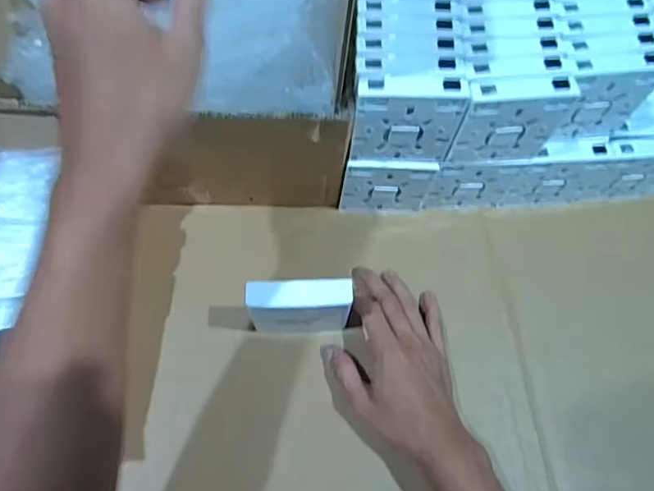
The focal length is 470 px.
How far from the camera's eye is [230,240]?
0.478m

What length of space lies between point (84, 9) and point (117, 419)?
0.676 ft

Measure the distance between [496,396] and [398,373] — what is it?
12.7cm

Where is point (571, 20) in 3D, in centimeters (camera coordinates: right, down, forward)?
(20.9, -19.1, 40.3)

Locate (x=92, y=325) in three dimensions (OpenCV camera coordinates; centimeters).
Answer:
(-11.6, 4.0, 23.3)

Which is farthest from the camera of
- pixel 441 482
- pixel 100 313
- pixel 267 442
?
pixel 267 442

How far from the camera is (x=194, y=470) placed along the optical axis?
402mm

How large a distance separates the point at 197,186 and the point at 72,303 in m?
0.261

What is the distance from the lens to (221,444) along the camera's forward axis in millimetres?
413

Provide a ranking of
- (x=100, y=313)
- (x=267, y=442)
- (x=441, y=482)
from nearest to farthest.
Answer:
(x=100, y=313) < (x=441, y=482) < (x=267, y=442)

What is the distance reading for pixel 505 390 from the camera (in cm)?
45.1

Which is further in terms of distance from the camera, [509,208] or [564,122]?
[509,208]

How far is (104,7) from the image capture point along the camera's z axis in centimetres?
22.0

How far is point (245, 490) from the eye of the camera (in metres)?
0.398

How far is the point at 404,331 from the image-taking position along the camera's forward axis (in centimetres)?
41.6

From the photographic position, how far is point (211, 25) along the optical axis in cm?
39.9

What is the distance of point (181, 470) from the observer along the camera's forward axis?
40.1cm

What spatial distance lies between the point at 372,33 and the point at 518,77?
0.120 meters

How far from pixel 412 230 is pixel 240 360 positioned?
226mm

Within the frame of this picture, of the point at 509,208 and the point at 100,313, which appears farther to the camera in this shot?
the point at 509,208

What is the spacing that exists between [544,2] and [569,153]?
138 mm

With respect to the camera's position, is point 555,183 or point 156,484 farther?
point 555,183

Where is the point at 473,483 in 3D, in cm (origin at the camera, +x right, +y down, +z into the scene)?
(10.8, 17.5, 35.1)
